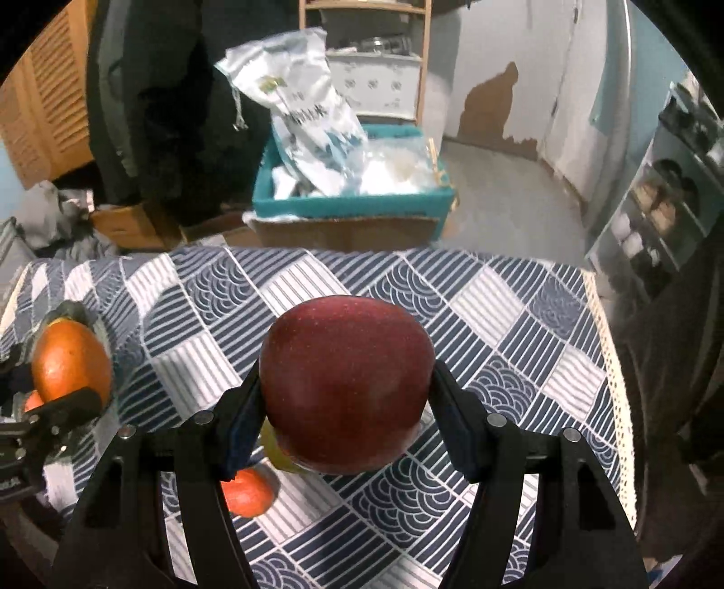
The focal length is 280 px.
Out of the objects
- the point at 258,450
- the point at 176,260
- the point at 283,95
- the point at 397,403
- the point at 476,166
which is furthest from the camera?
the point at 476,166

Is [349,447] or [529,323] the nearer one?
[349,447]

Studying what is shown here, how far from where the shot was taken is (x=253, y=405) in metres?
0.085

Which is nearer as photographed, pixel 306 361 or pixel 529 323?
pixel 306 361

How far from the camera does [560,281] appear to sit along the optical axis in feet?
0.972

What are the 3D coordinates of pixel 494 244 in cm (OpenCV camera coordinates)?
(52.0, -17.4, 90.2)

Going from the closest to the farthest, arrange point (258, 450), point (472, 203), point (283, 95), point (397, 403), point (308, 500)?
point (397, 403) → point (308, 500) → point (258, 450) → point (283, 95) → point (472, 203)

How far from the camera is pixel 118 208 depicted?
65.4cm

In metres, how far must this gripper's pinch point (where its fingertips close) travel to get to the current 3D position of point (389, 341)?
0.053

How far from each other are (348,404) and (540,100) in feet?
5.965

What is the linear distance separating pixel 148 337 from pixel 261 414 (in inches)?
9.59

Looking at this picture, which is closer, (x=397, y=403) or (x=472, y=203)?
(x=397, y=403)

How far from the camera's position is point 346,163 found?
468mm

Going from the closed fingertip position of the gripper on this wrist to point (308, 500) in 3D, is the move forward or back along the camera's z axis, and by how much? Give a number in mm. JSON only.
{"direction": "forward", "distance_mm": 62}

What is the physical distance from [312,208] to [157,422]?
1.241 ft

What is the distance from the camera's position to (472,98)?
1125mm

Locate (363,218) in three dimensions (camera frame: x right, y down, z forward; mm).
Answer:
(21, -126, 462)

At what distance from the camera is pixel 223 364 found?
25.7 cm

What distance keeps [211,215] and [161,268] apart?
0.546m

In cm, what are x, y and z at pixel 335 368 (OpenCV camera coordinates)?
(-0.4, 2.2, 7.9)

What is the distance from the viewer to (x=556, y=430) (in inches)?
8.26

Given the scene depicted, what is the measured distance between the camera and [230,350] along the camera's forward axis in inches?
10.50

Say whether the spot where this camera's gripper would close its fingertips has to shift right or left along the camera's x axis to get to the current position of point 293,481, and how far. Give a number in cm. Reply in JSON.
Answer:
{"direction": "left", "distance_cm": 5.1}

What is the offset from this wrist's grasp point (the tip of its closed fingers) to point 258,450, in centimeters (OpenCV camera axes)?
(-8.5, 10.7, 8.7)

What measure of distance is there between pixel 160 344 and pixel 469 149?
1.647 metres

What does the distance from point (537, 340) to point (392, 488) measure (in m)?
0.228

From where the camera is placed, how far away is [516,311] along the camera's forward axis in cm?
29.0
